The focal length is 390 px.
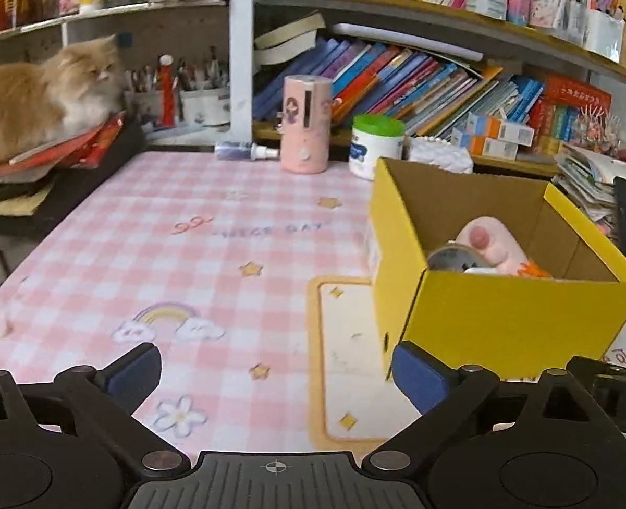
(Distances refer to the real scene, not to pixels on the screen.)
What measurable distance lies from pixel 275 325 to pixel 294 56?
21.67 inches

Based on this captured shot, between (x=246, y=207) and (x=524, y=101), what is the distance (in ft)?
2.230

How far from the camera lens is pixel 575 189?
676 millimetres

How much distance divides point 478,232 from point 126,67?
0.973 m

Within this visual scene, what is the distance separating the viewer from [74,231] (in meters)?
0.470

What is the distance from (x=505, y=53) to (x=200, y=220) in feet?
2.635

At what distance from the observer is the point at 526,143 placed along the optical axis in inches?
29.46

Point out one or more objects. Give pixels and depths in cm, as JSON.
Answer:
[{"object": "pink plush toy", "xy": [493, 240], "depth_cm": 39.8}, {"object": "pink canister", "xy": [306, 125], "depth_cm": 63.2}, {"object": "yellow cardboard box", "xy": [511, 315], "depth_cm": 27.8}, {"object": "green-lidded jar", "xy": [376, 143], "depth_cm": 64.0}, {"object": "cat", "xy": [37, 101], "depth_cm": 55.7}, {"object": "tape roll", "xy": [446, 256], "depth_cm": 37.4}]

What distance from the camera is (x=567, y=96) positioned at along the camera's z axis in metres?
0.747

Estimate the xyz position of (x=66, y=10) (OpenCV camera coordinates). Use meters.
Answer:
(-0.552, -0.566, 0.631)

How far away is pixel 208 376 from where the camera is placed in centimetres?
30.8

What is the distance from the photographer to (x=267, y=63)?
0.692m

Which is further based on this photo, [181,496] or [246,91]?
[246,91]

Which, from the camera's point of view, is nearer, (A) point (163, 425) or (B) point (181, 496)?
(B) point (181, 496)

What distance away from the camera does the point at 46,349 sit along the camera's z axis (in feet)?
0.985

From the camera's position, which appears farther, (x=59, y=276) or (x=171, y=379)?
(x=59, y=276)

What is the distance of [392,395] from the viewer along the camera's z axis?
311 mm

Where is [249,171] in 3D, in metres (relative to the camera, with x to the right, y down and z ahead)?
(-0.110, -0.146, 0.674)
